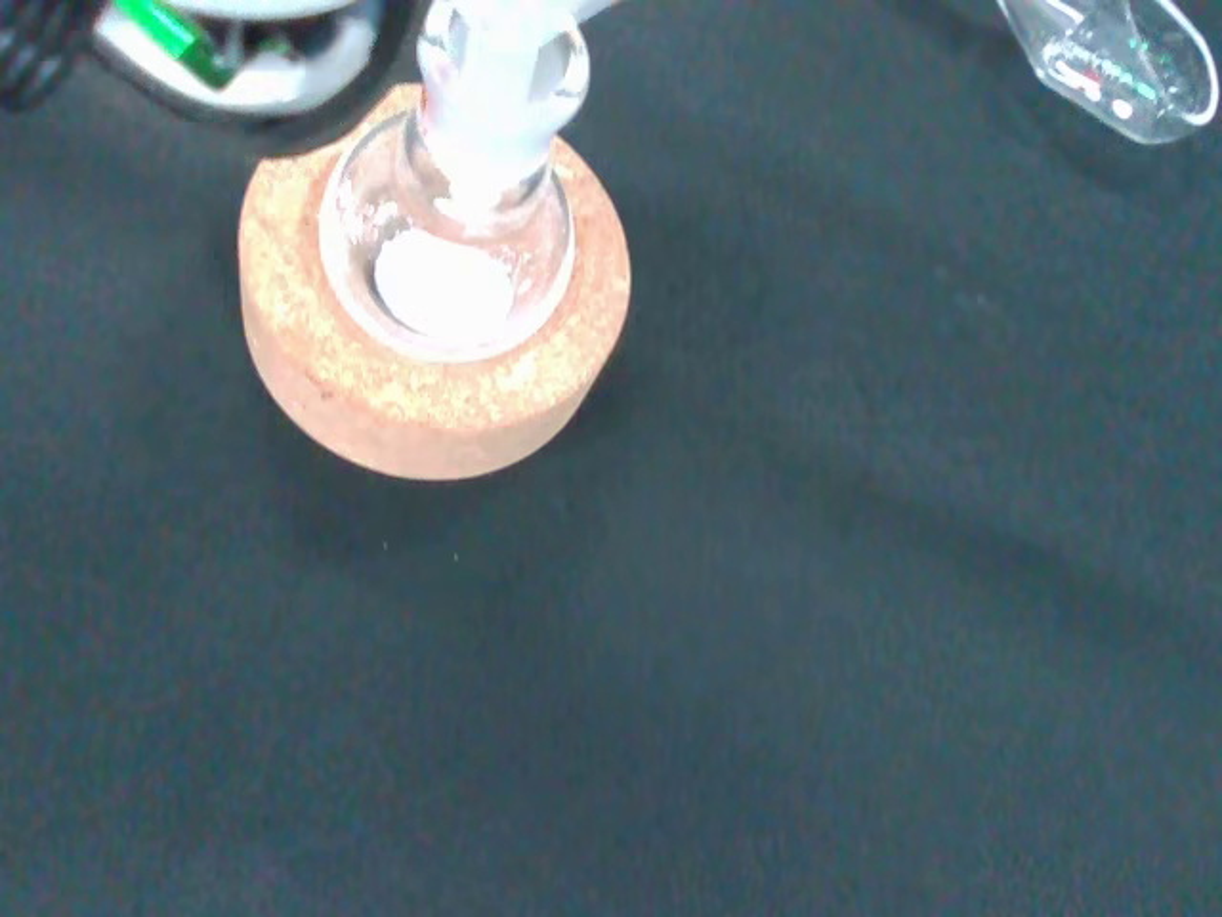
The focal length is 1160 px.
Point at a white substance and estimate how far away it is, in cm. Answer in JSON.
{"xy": [443, 287], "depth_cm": 22.6}
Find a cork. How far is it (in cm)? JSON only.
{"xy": [396, 415], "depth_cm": 22.4}
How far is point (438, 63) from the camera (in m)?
0.186
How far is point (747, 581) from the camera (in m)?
0.264
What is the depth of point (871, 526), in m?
0.278
